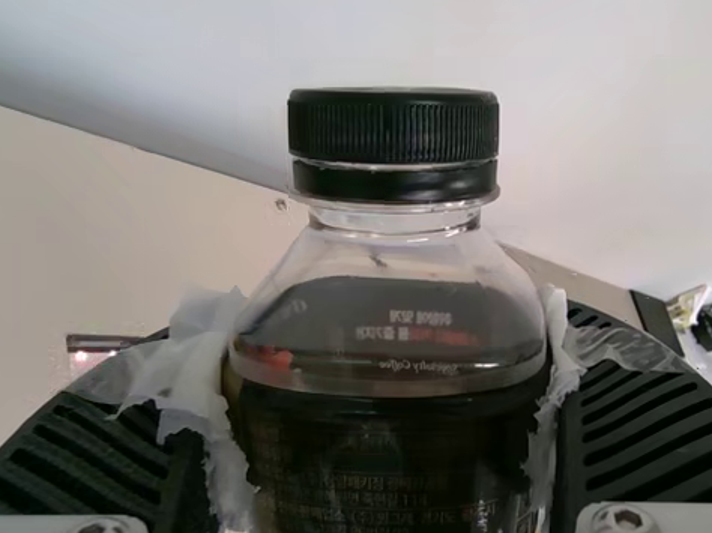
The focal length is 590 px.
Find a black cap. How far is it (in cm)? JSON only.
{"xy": [370, 126], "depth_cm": 9.1}
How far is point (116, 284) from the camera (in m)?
0.510
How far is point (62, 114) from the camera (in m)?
0.563
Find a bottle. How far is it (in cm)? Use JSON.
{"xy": [383, 374], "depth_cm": 9.0}
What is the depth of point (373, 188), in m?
0.094
